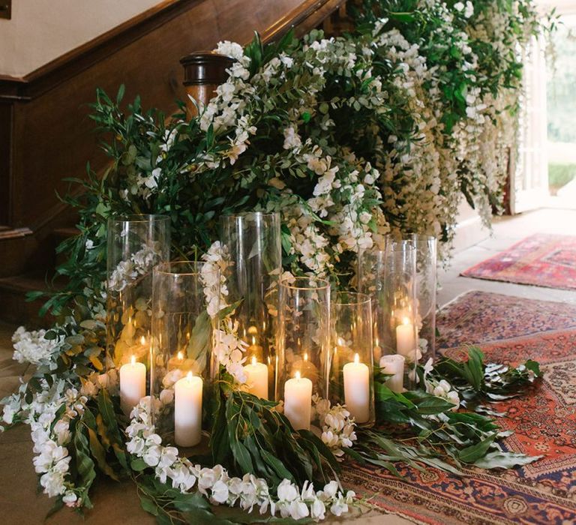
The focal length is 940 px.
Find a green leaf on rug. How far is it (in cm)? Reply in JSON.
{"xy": [504, 460], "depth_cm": 206.1}
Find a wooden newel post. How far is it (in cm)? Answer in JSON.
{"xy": [203, 76], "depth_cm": 261.3}
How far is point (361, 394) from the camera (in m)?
2.16
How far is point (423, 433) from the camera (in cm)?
213.0
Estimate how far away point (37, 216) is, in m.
3.48
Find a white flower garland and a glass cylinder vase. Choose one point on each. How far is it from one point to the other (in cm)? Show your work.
White flower garland: pixel (220, 478), depth: about 186.8 cm
Glass cylinder vase: pixel (133, 298), depth: about 216.0 cm
Difference across the image: about 41.2 cm
Depth difference = 216.0 - 186.8 = 29.2 cm
Distance = sqrt(difference across the image^2 + depth difference^2) = sqrt(41.2^2 + 29.2^2) = 50.5 cm
